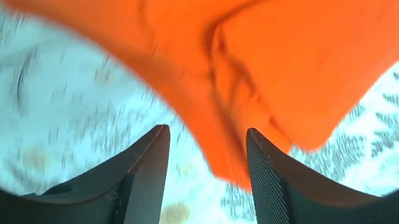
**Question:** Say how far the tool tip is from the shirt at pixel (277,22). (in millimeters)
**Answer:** Roughly 85 millimeters

